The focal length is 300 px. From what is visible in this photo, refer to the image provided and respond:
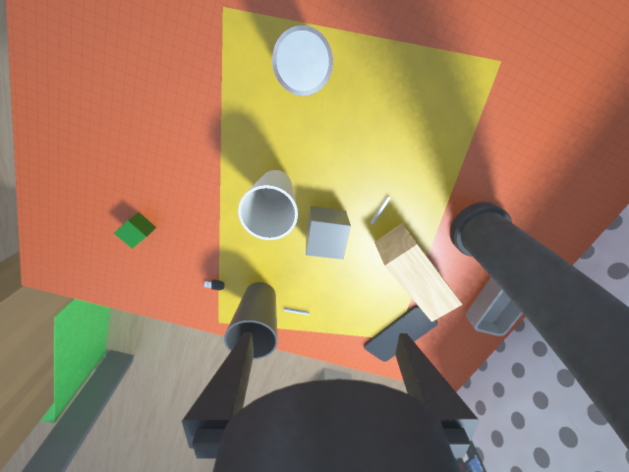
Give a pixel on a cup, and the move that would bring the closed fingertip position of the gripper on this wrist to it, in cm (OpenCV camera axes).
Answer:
(269,206), offset (-7.0, -9.7, 27.5)

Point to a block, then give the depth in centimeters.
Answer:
(416, 272), 43.5 centimeters

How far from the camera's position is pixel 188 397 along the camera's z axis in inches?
80.15

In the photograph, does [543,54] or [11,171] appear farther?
[11,171]

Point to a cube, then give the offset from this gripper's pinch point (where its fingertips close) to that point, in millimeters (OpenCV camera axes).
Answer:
(327, 232), offset (13, -60, 265)

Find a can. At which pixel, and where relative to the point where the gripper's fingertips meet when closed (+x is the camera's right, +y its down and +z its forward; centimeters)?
(302, 60), offset (-1.6, -20.6, 10.2)

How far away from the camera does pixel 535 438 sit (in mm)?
494

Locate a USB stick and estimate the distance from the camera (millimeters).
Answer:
[214,284], 510 millimeters

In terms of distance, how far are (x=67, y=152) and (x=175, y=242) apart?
186mm

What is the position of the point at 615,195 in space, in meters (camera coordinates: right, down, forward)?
(0.473, -0.064, 0.466)

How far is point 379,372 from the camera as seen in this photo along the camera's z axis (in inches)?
25.09

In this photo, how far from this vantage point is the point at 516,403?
54.1 centimetres

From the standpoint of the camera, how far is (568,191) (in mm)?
461

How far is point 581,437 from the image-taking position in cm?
43.7

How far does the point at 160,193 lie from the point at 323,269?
0.283 metres

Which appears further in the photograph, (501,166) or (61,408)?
(61,408)

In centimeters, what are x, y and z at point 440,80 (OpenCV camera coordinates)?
(16.4, -20.2, 38.5)

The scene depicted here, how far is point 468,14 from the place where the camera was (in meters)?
0.354

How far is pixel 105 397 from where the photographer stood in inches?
62.23

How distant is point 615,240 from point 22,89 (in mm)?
879

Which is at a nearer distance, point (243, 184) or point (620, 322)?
point (620, 322)

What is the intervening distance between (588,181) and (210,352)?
1929 millimetres
